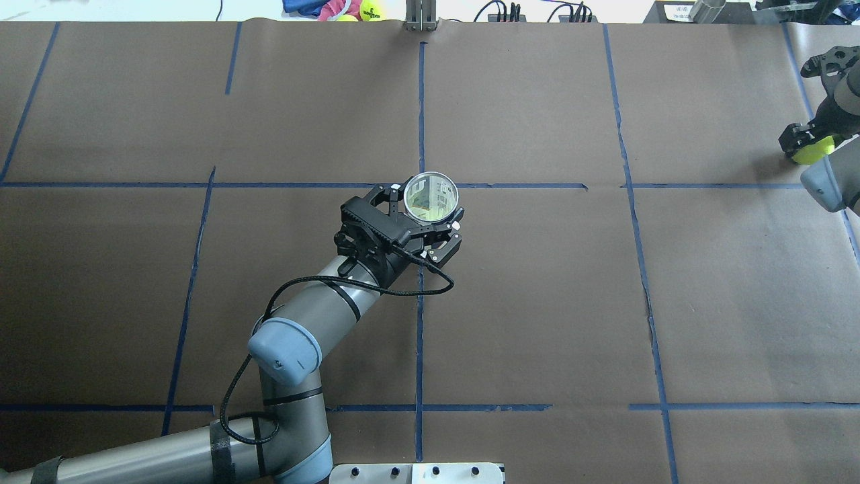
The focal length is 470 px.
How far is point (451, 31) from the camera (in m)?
1.028
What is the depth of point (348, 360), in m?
0.783
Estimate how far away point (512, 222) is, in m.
0.872
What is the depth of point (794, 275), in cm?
84.0
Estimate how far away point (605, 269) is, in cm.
84.2
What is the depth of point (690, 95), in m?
0.977
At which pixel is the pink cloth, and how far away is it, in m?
(330, 10), 1.159 m
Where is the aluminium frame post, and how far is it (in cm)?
(420, 15), 99.2 cm
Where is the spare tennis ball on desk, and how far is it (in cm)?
(370, 11), 112.0 cm
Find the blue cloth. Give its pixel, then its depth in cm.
(306, 9), 117.5 cm
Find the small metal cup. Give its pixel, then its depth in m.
(703, 11), 1.076 m
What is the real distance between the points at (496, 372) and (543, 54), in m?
0.679
